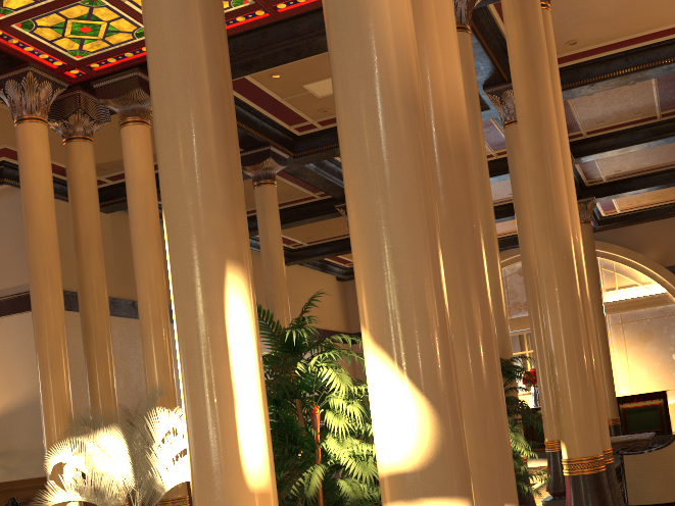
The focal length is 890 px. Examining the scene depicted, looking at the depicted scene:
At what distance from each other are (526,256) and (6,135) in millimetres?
7534

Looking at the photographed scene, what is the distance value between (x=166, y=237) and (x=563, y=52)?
9.97m

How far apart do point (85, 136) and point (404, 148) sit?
8470mm

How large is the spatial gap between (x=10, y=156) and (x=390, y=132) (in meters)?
11.7

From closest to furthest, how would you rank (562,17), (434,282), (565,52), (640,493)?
(434,282) → (640,493) → (562,17) → (565,52)

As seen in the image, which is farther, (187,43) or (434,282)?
(187,43)

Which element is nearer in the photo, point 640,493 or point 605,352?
point 640,493

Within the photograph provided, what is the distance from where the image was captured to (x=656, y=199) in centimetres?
2253

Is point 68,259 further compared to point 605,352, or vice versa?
point 605,352

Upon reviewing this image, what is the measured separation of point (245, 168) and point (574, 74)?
506 cm

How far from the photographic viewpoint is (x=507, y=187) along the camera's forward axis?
63.8 ft

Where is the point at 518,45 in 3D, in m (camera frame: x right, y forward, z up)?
(1.62, 8.26, 1.86)

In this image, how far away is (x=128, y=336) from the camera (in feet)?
53.4

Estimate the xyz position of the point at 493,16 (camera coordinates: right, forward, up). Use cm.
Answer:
(189, 1122, 286)

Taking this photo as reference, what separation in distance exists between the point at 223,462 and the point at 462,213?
5.22 ft

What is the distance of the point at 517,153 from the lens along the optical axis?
12463mm

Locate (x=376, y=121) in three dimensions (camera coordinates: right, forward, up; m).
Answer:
(0.15, 3.43, 0.49)

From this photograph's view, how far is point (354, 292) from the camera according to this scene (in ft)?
88.6

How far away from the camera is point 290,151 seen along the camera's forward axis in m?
14.5

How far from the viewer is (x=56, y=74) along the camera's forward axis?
36.6 ft

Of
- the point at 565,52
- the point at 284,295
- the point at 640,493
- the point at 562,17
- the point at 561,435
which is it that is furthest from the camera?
the point at 284,295

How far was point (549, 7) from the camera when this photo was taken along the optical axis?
9.22m

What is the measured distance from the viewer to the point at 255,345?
3.67 meters
